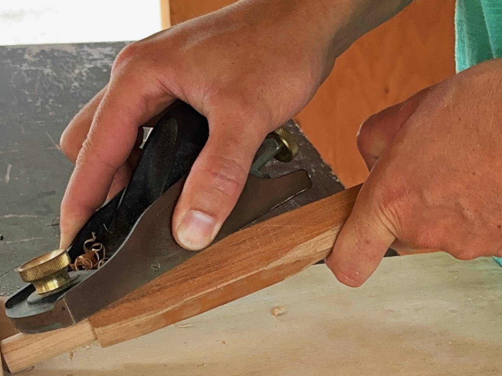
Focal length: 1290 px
1. So how long's the hand plane? Round it. Reply in plain English.
Roughly 0.16 m at its longest.
2. Is the hand plane's width under 0.02 m? Reply YES or NO.
NO
3. Work out how far the plywood board seen at <286, 369> is from the camera's viewpoint. Round it. Reply in plain English.
I'd say 0.66 m.
4. how far between the hand plane seen at <143, 226> and the plywood board seen at <286, 369>
Round it. Reply in plain English.
Around 0.11 m.
5. please estimate depth for the hand plane
Round it. Reply in plain English.
About 0.62 m.
